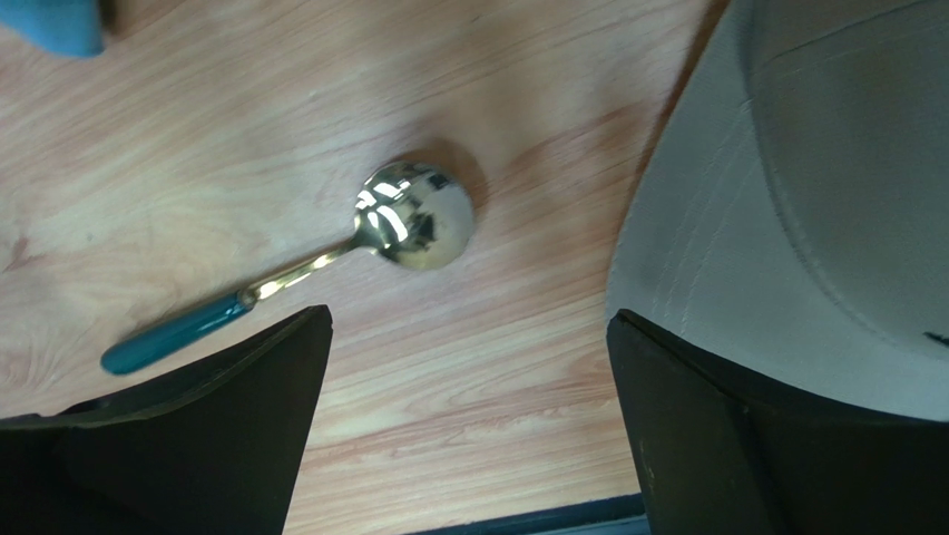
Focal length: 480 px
Prompt: So how far away from us is the spoon located at <413, 203> in this picture?
Response: Along the camera's viewing axis, the spoon located at <413, 203> is 157 millimetres out.

Prompt: Say whether the spoon located at <413, 203> is left of the gripper.
Response: Yes.

